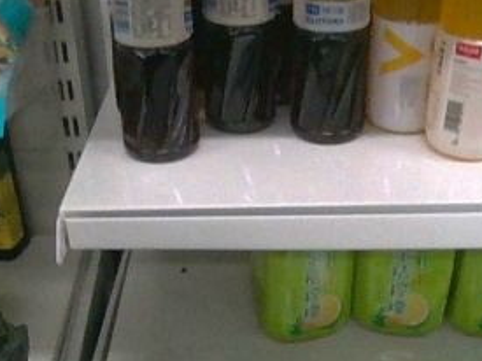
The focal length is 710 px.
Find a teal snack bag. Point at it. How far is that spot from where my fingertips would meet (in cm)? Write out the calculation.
Where the fingertips would meet: at (295, 325), depth ≈ 10.0 cm
Teal snack bag: at (402, 286), depth ≈ 73.4 cm
Forward = object depth − fingertip depth = 73.4 − 10.0 = 63.4 cm
Right of the fingertips ≈ 16.6 cm
Down from the fingertips ≈ 10.3 cm
Total distance = √(forward² + right² + down²) = √(63.4² + 16.6² + 10.3²) = 66.3 cm
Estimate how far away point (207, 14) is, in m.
0.59
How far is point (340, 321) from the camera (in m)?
0.77
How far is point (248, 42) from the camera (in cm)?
59.3
